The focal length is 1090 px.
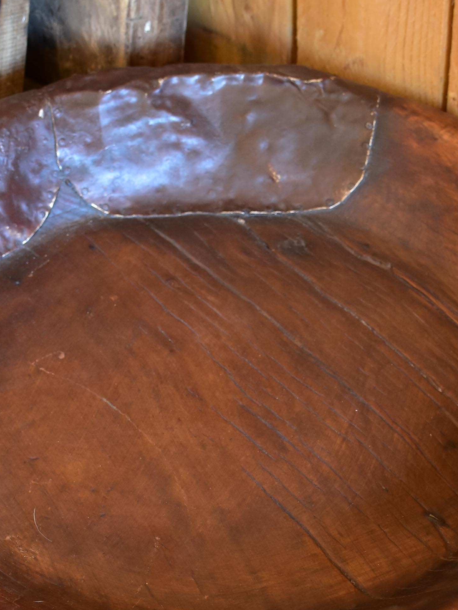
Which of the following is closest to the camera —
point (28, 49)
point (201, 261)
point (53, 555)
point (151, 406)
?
point (53, 555)

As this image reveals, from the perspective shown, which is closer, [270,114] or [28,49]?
[270,114]

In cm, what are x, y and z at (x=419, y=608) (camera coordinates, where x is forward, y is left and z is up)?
(56, -10, -16)

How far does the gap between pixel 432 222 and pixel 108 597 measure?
1.41 feet

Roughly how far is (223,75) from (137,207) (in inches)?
5.3

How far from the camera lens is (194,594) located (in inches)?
24.4

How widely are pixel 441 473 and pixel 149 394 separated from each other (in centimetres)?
21

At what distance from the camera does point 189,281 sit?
34.4 inches

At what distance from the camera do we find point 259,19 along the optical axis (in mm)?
1111

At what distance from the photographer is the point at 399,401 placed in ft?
2.49

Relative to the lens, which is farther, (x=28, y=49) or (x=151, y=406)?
(x=28, y=49)

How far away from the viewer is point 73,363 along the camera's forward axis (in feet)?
2.60

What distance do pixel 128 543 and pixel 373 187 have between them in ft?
1.32

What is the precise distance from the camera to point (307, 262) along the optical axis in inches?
34.9

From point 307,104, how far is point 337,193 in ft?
0.26

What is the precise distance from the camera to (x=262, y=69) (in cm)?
95

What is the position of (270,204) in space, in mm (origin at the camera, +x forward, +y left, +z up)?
(943, -36, 85)

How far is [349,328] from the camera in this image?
82 cm

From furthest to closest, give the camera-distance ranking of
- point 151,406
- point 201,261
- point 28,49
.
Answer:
1. point 28,49
2. point 201,261
3. point 151,406

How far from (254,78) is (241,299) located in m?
0.21

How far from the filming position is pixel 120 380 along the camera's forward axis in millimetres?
779

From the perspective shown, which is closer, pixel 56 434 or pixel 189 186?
pixel 56 434

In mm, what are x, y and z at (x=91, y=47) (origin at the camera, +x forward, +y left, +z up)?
(1133, 141, 262)
